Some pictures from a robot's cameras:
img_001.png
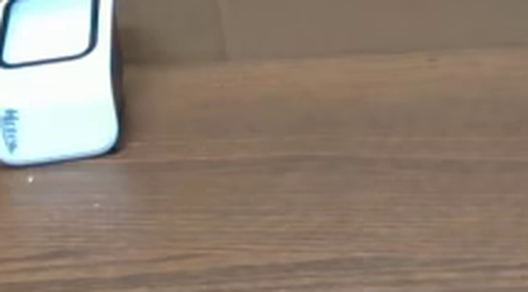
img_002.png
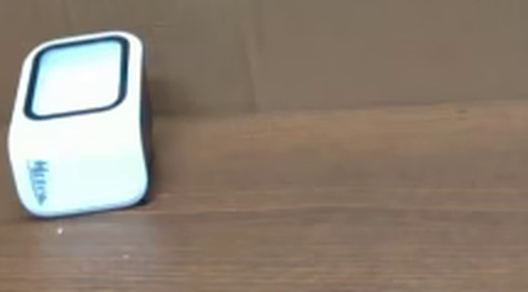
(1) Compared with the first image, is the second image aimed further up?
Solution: yes
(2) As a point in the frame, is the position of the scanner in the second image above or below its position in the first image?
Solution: below
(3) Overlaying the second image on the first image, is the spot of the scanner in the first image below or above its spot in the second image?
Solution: above
